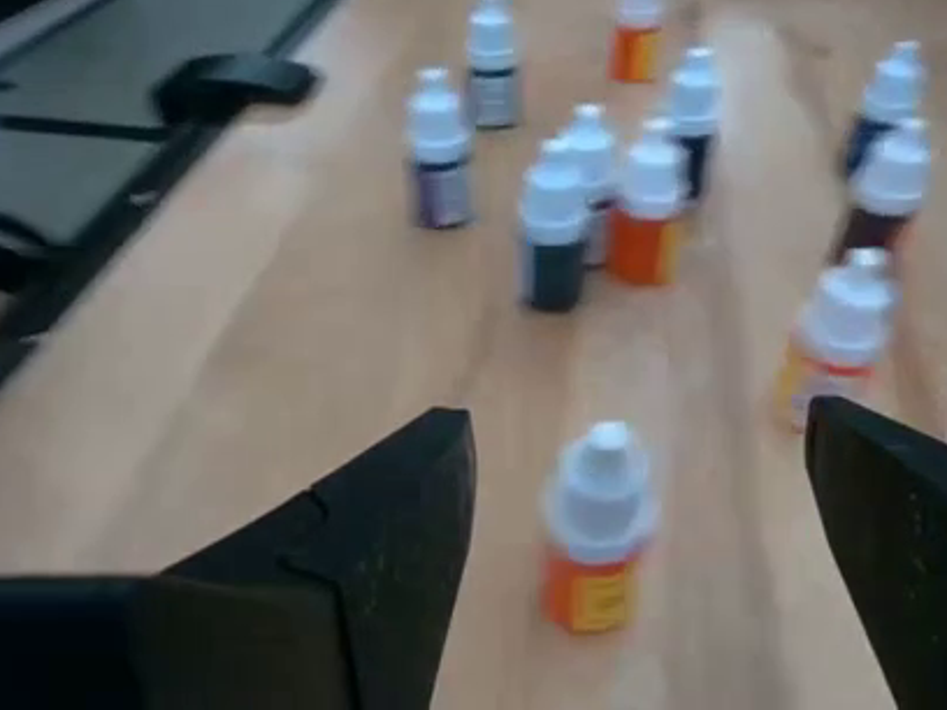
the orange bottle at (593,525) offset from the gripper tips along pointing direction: 0.8 cm
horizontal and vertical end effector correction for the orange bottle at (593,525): 0.7 cm left, then 2.4 cm down
